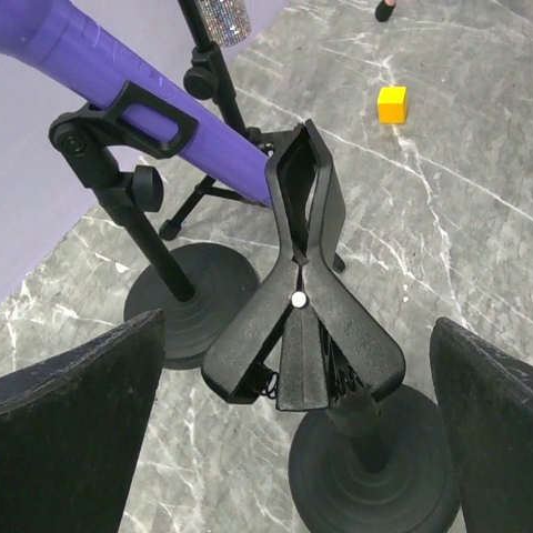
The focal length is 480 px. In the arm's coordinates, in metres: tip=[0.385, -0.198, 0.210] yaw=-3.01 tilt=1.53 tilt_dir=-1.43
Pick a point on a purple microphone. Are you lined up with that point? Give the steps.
Purple microphone: at (41, 32)
Going straight down, the gripper lands at: (296, 325)
Offset right in the image ~ -0.106 m
Offset up in the image ~ 0.128 m
Image right, in the arm's axes = (cos(yaw), sin(yaw)) = (cos(-3.01), sin(-3.01)) = (-0.991, -0.131)
Image up, in the arm's axes = (-sin(yaw), cos(yaw)) = (0.131, -0.991)
Move = offset right * image right + offset up * image up = -0.106 * (-0.991, -0.131) + 0.128 * (0.131, -0.991) = (0.122, -0.113) m
New position = tip + move = (0.385, -0.198) + (0.122, -0.113) = (0.507, -0.311) m
Distance to move = sqrt(0.122**2 + (-0.113)**2) = 0.166 m
Lined up (within 0.02 m)? 0.166 >= 0.02, so no
